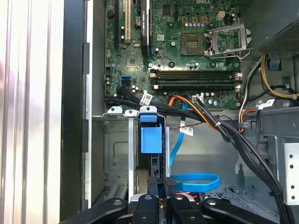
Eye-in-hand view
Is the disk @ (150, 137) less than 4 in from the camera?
No
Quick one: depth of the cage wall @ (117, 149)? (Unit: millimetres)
344
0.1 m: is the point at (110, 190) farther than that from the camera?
Yes
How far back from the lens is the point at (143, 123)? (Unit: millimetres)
194
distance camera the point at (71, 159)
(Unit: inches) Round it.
7
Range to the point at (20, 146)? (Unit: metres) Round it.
0.35
